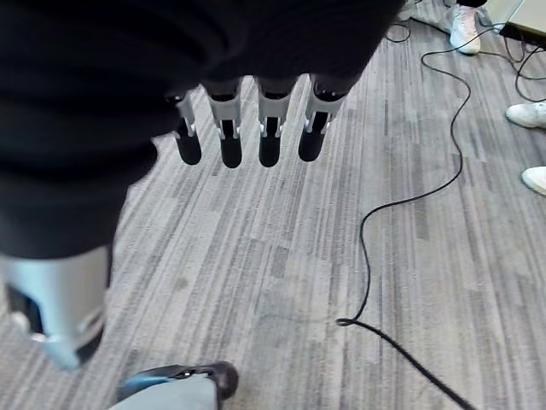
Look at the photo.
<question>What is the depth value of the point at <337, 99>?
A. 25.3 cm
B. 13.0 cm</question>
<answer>B</answer>
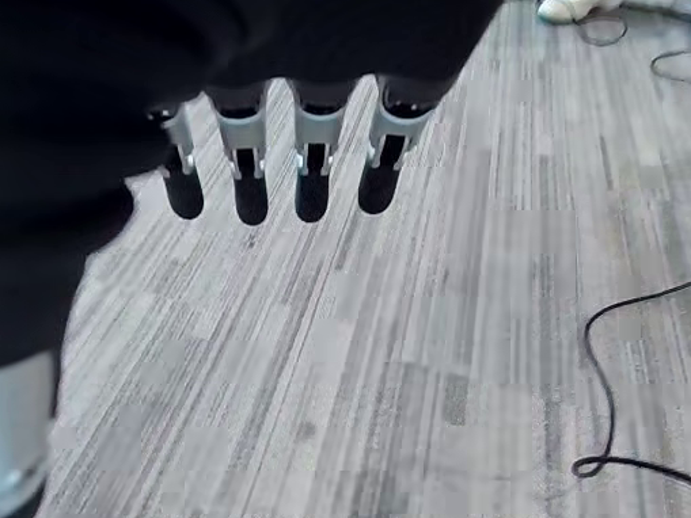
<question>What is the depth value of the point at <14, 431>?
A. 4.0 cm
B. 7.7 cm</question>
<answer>B</answer>
